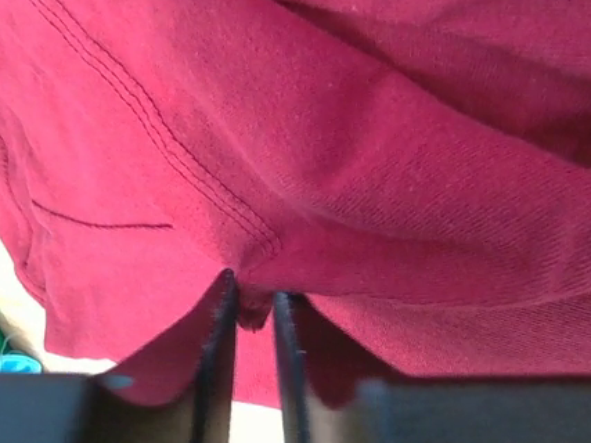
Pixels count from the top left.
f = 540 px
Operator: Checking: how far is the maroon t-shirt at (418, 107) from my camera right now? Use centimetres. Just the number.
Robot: 9.9
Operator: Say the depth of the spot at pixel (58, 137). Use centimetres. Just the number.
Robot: 18.0
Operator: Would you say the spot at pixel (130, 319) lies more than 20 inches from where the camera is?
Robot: No
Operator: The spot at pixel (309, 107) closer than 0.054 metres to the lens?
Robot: No
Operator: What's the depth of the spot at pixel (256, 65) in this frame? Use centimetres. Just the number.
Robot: 10.8
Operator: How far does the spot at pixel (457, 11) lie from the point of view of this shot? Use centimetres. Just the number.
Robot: 9.6
